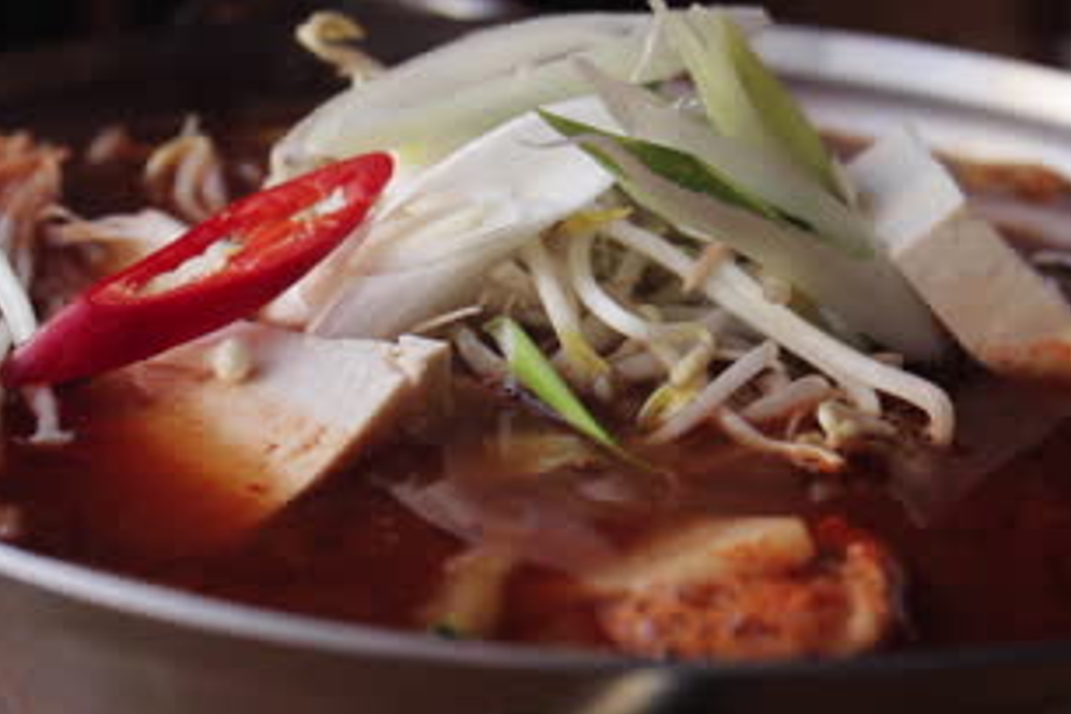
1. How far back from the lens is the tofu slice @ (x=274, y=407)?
396 mm
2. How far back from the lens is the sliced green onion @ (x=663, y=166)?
419 mm
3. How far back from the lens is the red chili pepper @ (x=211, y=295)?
403 mm
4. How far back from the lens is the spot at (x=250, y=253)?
409 mm
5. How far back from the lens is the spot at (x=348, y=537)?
378 mm
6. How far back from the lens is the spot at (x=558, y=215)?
424 mm
